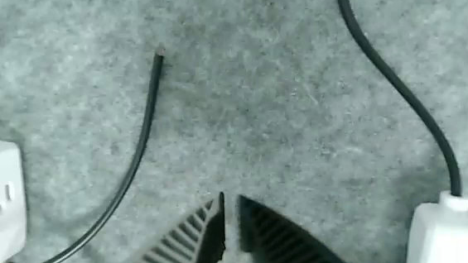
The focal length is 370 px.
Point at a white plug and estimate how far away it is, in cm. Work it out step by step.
Position in the image: (15, 197)
Opposite edges: (13, 143), (13, 255)
Span in the image = 255 - 143 = 112 px
Actual span ≈ 4.8 cm
Distance from the camera = focal length × actual span / span in the image = 370 × 4.8 / 112 = 15.9 cm
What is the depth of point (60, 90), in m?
0.156
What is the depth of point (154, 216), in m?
0.163
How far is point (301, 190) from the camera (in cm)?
15.5
